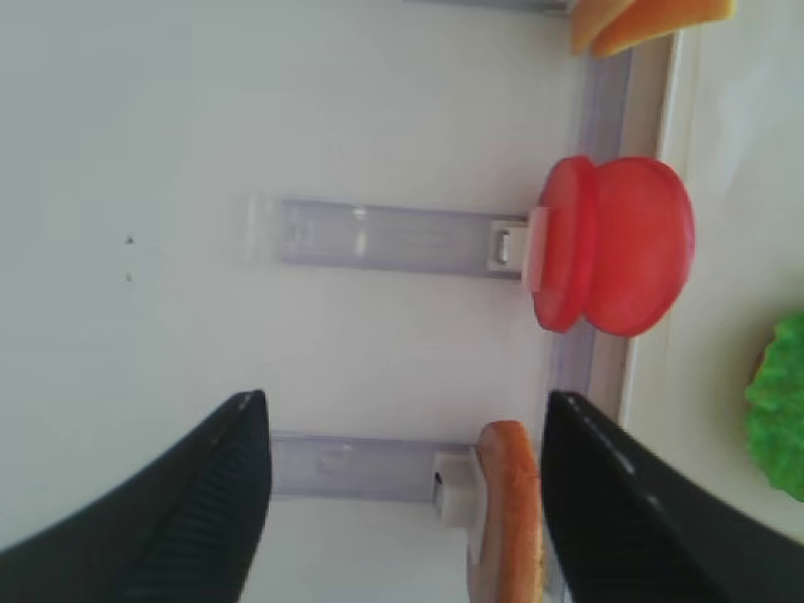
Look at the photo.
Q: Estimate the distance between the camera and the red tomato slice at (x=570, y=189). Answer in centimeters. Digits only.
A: 25
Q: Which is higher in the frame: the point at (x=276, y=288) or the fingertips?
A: the point at (x=276, y=288)
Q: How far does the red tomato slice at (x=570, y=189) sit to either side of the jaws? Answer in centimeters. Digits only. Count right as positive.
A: +7
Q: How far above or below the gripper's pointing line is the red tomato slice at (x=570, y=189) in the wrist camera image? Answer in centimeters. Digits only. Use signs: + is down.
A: -1
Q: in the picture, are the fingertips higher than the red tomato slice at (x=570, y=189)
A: no
